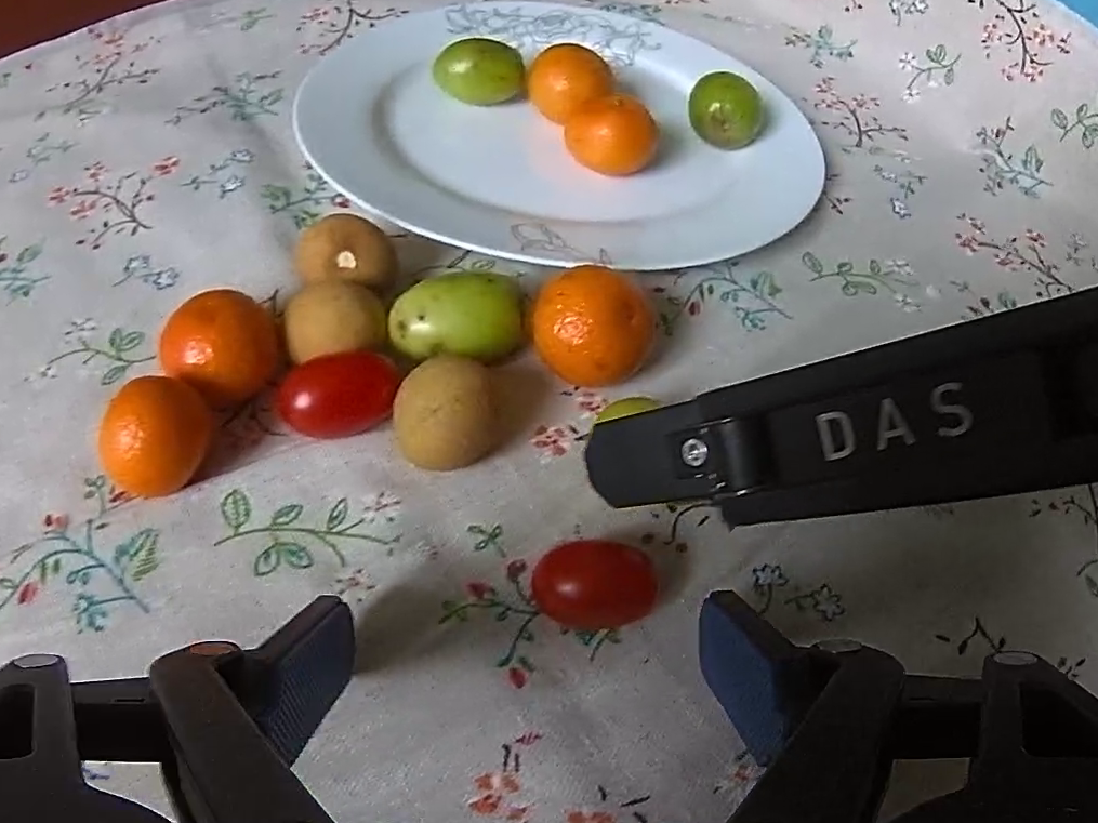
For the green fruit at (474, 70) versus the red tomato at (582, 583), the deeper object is the green fruit.
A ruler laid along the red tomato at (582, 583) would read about 2.7 cm.
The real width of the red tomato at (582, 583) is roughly 1.9 cm.
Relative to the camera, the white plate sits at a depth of 27.0 cm.
